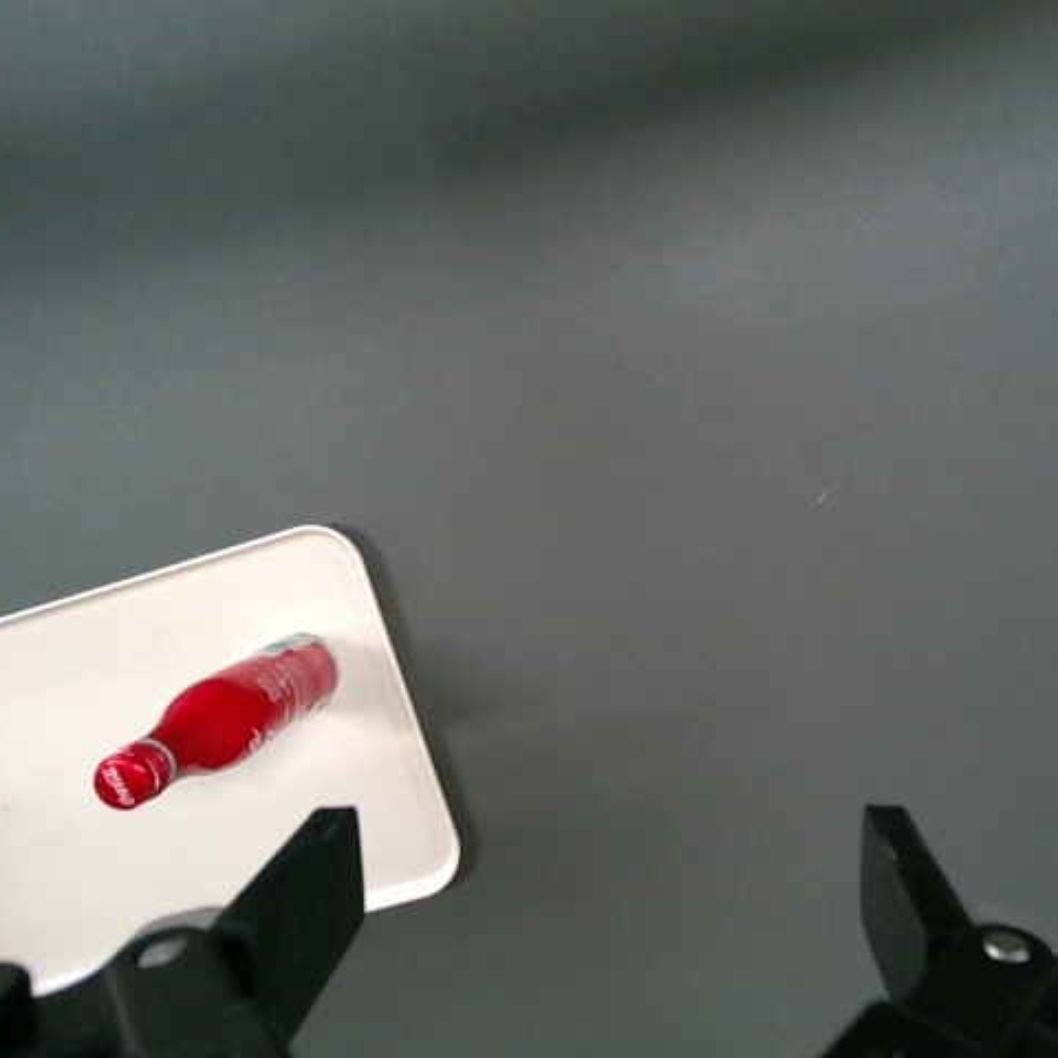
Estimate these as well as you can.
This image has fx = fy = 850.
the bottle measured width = 50 mm
